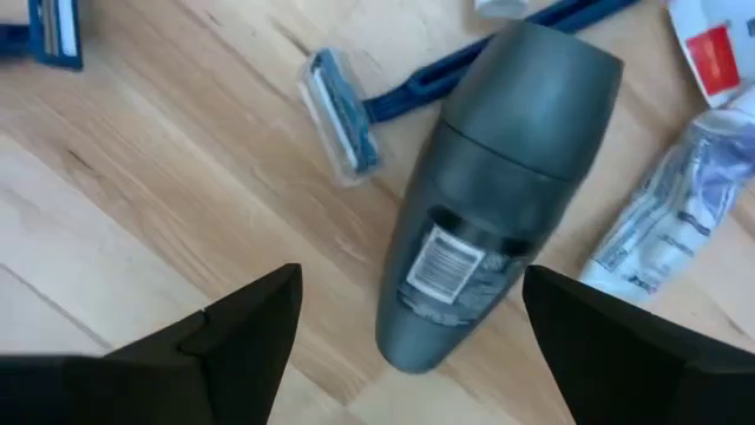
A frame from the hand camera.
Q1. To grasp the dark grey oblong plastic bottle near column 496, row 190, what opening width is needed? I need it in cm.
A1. 4.3 centimeters

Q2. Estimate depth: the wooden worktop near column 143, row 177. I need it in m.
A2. 0.140 meters

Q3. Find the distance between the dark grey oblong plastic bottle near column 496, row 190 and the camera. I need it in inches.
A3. 3.9 inches

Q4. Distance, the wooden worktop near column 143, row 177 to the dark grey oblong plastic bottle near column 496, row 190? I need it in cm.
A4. 12.4 centimeters

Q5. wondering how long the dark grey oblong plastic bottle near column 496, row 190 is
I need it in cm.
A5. 11.1 centimeters

